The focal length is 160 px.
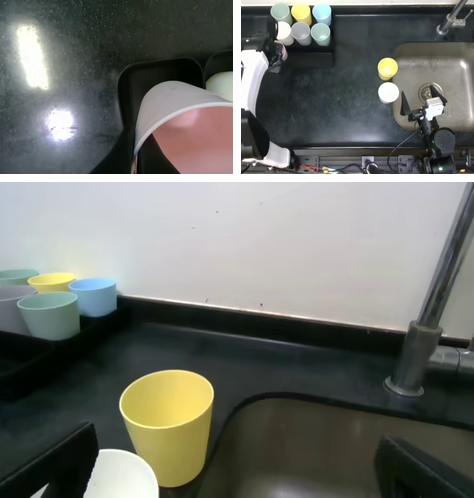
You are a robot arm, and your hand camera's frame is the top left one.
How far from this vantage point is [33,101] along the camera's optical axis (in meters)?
0.177

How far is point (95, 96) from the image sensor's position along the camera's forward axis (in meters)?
0.184

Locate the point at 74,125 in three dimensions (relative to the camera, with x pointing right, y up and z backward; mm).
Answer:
(-49, -44, -186)

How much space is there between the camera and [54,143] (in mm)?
185

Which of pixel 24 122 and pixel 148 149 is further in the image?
pixel 24 122

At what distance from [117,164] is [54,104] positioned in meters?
0.137

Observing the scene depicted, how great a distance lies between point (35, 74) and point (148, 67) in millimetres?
126

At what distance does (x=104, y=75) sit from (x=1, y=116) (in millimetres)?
117

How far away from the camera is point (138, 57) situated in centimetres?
18.4

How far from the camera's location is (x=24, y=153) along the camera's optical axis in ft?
0.598

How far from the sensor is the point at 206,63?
0.194 metres

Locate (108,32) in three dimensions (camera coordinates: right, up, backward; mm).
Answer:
(-9, 61, -177)

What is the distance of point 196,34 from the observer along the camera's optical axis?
0.189 meters

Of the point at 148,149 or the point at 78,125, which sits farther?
the point at 78,125

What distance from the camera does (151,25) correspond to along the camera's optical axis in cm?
18.2

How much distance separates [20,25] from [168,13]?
162mm

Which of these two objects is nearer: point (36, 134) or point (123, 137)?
point (123, 137)

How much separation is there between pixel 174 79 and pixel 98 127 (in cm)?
11.1

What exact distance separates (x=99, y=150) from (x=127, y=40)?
13.6 centimetres

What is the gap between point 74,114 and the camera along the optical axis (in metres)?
0.184

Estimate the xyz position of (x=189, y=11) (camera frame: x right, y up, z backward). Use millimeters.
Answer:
(90, 92, -184)
